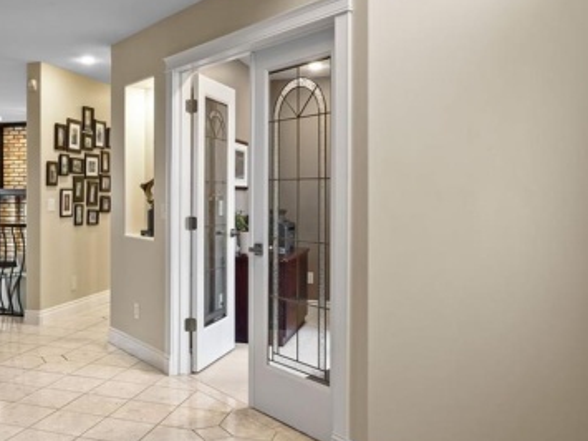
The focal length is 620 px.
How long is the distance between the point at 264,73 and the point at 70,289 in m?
3.75

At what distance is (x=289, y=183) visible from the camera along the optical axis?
3.49 metres

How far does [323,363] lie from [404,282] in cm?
75

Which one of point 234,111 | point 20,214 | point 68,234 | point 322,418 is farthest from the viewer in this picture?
point 20,214

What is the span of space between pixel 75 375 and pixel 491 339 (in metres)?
2.77

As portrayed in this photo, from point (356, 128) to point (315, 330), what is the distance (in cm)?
110

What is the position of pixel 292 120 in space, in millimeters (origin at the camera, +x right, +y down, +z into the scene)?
(-36, -556, 3462)

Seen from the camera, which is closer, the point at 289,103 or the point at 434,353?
the point at 434,353

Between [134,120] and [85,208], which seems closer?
[134,120]

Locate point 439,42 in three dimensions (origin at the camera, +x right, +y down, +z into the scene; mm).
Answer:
(585, -759, 2779)

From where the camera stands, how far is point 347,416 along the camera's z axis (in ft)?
9.76

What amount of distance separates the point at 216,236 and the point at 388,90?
208 cm

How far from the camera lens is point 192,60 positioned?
401 cm

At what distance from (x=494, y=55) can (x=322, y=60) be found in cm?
85

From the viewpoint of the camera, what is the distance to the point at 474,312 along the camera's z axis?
279 centimetres

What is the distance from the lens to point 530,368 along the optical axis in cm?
276

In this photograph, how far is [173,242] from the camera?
13.9ft

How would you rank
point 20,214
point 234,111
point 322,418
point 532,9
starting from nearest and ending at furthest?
point 532,9 < point 322,418 < point 234,111 < point 20,214

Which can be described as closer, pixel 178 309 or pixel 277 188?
pixel 277 188

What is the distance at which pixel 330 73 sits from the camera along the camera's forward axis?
319cm

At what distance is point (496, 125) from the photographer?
2751mm

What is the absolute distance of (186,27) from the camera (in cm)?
406

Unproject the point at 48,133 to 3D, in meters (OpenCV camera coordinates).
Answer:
(-2.42, -0.86, 5.71)
